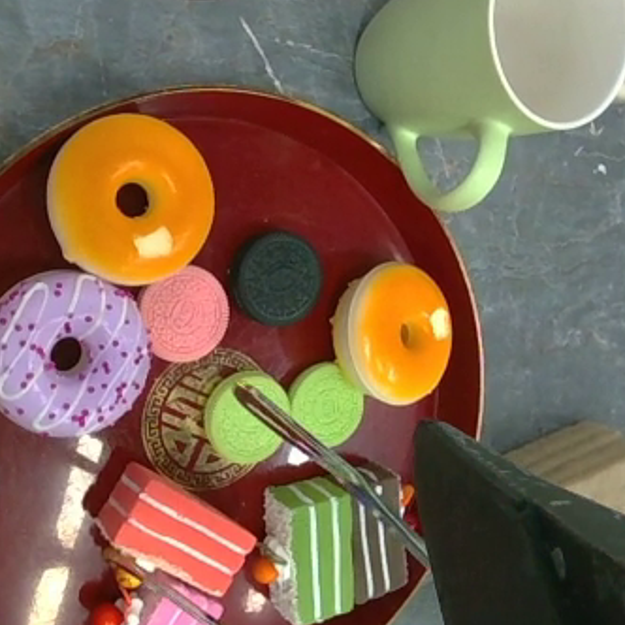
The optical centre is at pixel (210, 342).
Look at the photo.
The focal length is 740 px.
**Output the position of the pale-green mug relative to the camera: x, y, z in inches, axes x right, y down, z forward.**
(4.1, -4.6, 10.7)

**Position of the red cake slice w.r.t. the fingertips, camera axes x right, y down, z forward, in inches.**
(-0.8, 2.3, 6.7)

